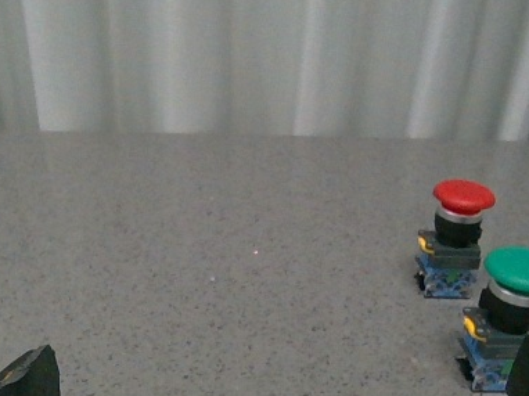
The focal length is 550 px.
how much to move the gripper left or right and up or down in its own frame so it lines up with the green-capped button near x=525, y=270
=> Right by 5 inches, down by 3 inches.
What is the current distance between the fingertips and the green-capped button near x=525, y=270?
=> 9 inches.
